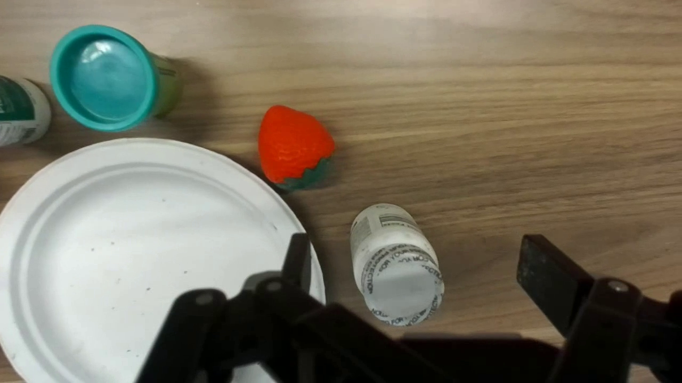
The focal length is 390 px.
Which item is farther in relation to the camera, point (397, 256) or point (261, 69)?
point (261, 69)

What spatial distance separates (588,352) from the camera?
82mm

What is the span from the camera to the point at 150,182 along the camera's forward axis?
256 millimetres

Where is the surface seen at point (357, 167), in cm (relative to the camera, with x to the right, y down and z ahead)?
(0.9, -1.8, 26.2)

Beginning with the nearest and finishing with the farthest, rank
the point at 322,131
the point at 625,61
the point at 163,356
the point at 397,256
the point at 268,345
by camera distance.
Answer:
the point at 163,356, the point at 268,345, the point at 397,256, the point at 322,131, the point at 625,61

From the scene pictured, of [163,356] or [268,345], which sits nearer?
[163,356]

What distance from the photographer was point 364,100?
0.252 meters

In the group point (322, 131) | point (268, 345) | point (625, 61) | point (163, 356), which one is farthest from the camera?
point (625, 61)

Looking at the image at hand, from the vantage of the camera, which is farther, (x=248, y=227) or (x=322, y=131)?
(x=248, y=227)

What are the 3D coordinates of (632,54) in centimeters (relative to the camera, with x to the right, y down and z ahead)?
(18.3, -8.9, 24.8)

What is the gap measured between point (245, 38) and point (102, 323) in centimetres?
22.5

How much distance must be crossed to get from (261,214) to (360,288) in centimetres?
8.6

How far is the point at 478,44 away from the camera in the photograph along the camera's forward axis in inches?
9.64

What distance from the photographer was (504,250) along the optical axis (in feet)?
0.913

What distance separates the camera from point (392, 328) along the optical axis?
29.1cm

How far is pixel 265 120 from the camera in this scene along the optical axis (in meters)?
0.224

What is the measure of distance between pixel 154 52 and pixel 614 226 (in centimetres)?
32.9

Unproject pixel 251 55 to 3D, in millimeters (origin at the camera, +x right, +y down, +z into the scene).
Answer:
(-57, -87, 243)

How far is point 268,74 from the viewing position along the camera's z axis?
24.6 centimetres

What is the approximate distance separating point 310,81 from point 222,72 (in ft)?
0.181

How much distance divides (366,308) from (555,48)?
215 mm

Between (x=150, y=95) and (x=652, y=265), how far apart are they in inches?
13.68

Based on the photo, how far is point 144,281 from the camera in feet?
0.905
